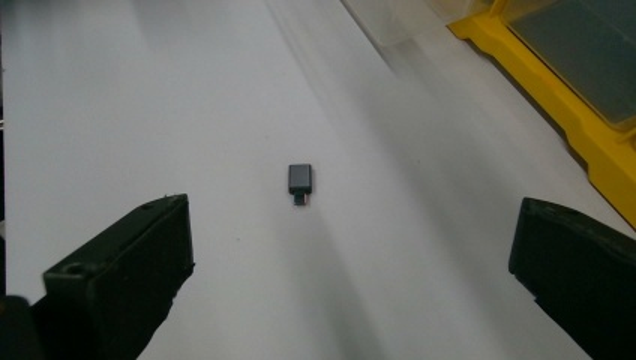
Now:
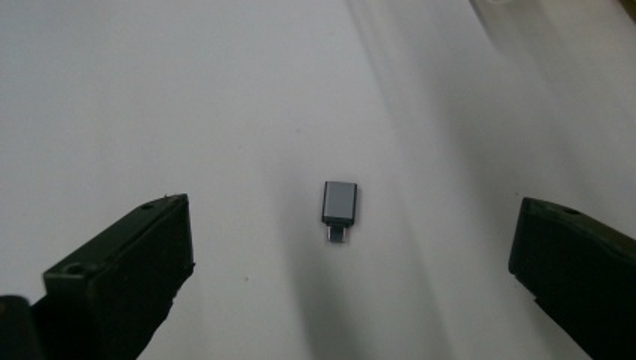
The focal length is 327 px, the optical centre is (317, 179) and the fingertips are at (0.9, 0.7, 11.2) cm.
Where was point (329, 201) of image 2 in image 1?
[292, 178]
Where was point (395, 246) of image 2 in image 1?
[342, 202]
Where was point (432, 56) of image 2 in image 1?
[354, 82]
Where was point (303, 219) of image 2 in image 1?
[275, 193]
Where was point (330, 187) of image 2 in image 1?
[292, 168]
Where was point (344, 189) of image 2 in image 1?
[302, 169]
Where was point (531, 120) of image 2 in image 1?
[425, 117]
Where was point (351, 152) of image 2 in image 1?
[304, 145]
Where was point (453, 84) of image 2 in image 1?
[370, 98]
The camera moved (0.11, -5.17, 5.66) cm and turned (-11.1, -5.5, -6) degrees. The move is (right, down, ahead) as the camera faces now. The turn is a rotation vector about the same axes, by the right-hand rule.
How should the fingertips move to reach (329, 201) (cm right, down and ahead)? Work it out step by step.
Match in image 1: (292, 178)
Lens distortion: small
With the camera's turn undone = (292, 178) rotated by (11.1, 5.5, 6) degrees = (327, 113)
Shift in y = 113 - 201 = -88 px
Pixels from centre = 113 - 179 = -66 px
Depth = (focal length * move down - pixels from centre * move ahead) / shift = (327 * (-5.17) - (-66) * 5.66) / (-88) = (-1690.59 - (-373.56)) / (-88) = -1317.03 / (-88) = 15.0 cm
Right of the camera = (x - centre x) * depth / focal length = (329 - 317) * 15.0 / 327 = 0.6 cm
Down from the camera = (y - centre y) * depth / focal length = (201 - 179) * 15.0 / 327 = 1.0 cm
Offset = (right, down, depth) - fingertips = (0.6, 1.0, 15.0) - (0.9, 0.7, 11.2) = (-0.3, 0.3, 3.8) cm
Would the fingertips close on that exact spot? no
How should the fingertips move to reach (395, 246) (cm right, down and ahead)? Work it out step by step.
Match in image 1: (342, 202)
Lens distortion: small
With the camera's turn undone = (342, 202) rotated by (11.1, 5.5, 6) degrees = (375, 143)
Shift in y = 143 - 246 = -103 px
Pixels from centre = 143 - 179 = -36 px
Depth = (focal length * move down - pixels from centre * move ahead) / shift = (327 * (-5.17) - (-36) * 5.66) / (-103) = (-1690.59 - (-203.76)) / (-103) = -1486.83 / (-103) = 14.4 cm
Right of the camera = (x - centre x) * depth / focal length = (395 - 317) * 14.4 / 327 = 3.4 cm
Down from the camera = (y - centre y) * depth / focal length = (246 - 179) * 14.4 / 327 = 3.0 cm
Offset = (right, down, depth) - fingertips = (3.4, 3.0, 14.4) - (0.9, 0.7, 11.2) = (2.5, 2.3, 3.2) cm
Would the fingertips close on that exact spot? no
